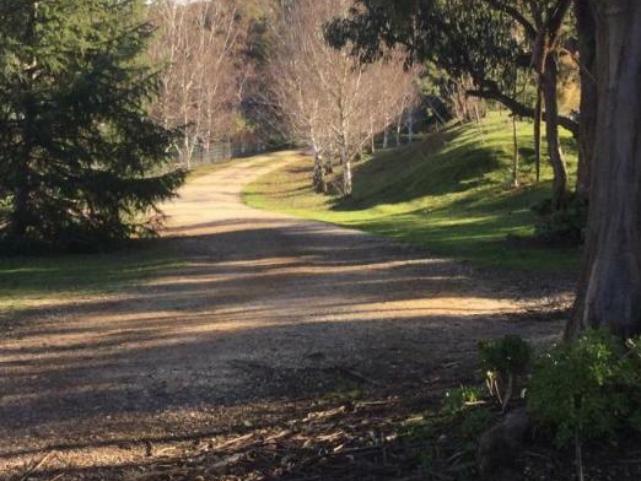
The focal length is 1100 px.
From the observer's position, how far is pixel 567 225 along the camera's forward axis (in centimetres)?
1779

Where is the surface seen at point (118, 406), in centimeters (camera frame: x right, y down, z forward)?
(-143, 117, 781)

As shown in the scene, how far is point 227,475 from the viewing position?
6.03 meters

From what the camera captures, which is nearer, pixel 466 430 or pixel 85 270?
pixel 466 430

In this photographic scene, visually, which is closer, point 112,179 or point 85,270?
point 85,270

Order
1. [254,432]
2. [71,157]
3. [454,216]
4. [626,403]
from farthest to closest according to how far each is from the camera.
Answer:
[454,216] → [71,157] → [254,432] → [626,403]

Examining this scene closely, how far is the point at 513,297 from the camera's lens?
41.5 feet

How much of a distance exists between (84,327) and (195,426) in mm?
4719

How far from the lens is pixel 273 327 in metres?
10.9

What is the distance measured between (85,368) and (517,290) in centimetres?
597

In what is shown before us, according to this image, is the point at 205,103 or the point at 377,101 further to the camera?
the point at 205,103

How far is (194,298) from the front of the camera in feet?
45.3

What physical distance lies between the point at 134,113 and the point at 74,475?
17.2m

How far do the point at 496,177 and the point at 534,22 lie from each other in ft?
54.0

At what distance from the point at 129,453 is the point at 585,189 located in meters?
12.6

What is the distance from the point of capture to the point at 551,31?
57.9 feet

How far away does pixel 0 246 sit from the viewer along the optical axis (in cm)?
2228

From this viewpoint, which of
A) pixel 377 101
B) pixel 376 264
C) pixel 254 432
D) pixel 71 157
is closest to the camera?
pixel 254 432

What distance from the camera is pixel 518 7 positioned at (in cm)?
1821

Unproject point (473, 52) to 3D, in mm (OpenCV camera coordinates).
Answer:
(2768, -3432, 20038)

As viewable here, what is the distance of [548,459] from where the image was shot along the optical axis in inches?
221

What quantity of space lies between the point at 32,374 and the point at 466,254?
33.3 ft

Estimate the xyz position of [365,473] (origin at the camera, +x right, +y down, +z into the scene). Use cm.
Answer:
(22, 118, 576)
